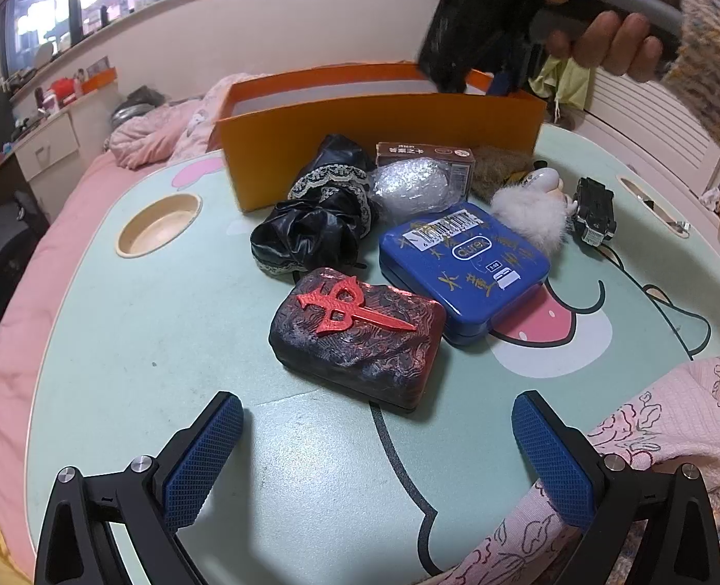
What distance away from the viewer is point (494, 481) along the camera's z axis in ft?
0.28

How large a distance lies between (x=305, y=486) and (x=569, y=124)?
1.35 metres

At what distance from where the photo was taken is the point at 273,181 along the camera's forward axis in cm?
17.5

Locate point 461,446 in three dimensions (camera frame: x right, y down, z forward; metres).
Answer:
(0.033, 0.052, 0.094)

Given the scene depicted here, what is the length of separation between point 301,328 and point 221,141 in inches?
4.57

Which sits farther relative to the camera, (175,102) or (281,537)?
(175,102)

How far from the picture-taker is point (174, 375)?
11.7cm

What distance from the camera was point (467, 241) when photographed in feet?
0.42

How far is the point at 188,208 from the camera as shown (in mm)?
208

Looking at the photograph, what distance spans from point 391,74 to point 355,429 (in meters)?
0.29

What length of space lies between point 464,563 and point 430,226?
5.04 inches

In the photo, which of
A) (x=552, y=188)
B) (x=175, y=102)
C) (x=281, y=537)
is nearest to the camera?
(x=281, y=537)

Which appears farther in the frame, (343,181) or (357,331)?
(343,181)

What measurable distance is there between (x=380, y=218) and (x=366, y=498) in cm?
12.5

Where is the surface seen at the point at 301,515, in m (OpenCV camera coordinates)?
(-0.020, 0.070, 0.082)

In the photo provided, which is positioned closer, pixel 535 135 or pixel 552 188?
pixel 552 188

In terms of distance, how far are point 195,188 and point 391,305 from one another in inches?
8.47

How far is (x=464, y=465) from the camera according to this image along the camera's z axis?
9.0 cm

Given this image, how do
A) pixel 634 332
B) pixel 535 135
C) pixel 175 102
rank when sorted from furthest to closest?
pixel 175 102 → pixel 535 135 → pixel 634 332

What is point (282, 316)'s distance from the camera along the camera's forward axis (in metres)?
0.10

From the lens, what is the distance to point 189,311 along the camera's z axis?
0.14m

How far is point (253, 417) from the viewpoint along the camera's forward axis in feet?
0.34

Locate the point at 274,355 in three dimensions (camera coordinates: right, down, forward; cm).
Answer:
(-3.4, 2.5, 12.2)
